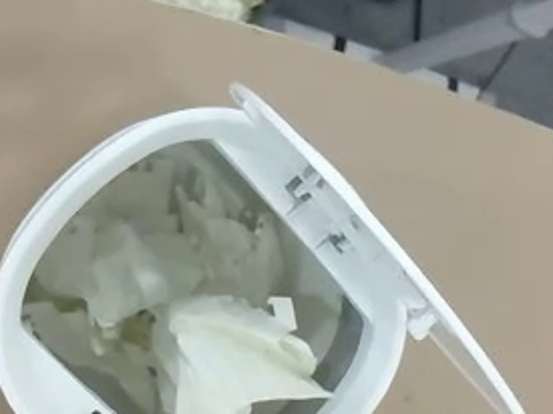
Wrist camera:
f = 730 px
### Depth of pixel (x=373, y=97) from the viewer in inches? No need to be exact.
16 in

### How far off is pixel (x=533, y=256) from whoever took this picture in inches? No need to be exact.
17 in

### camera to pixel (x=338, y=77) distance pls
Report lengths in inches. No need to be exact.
15 in

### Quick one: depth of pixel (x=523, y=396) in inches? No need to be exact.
17 in

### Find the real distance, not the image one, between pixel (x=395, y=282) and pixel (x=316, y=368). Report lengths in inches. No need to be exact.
2 in

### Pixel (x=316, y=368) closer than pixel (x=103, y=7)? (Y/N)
Y

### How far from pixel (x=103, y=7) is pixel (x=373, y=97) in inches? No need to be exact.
6 in

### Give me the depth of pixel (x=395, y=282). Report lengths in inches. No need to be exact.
10 in

